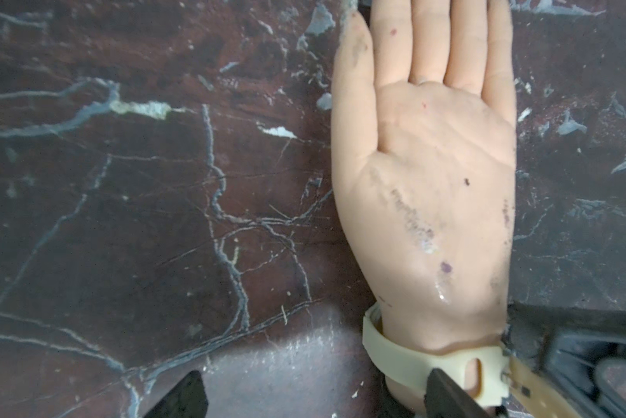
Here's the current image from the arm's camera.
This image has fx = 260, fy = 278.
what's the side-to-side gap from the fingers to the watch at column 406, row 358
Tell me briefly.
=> That's 36 mm to the right.
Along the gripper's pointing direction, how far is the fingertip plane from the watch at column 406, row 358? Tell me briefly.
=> 8 mm or so.
